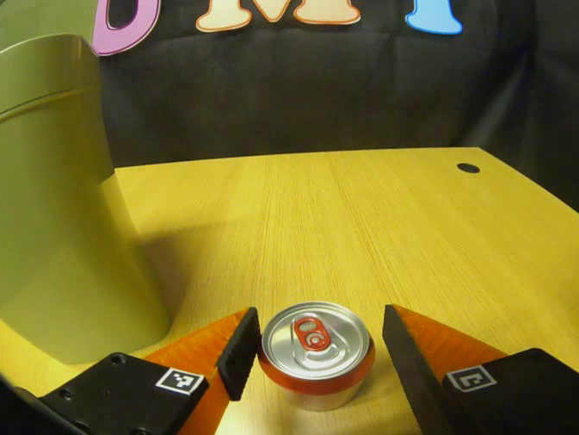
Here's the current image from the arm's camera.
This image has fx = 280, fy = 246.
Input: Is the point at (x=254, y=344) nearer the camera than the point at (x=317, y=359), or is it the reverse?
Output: The point at (x=317, y=359).
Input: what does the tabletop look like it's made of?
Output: it looks like light-colored wood or a wood-look laminate.
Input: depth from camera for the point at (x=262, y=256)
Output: 345 millimetres.
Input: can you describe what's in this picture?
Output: a black and orange gripper reaches around a silver and red drink can on a yellowish table, with a big green container to the left and a dark backdrop with colorful letters behind.
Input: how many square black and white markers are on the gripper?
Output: there are two square markers, one on each side.
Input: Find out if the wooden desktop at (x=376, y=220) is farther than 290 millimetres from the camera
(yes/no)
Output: Yes.
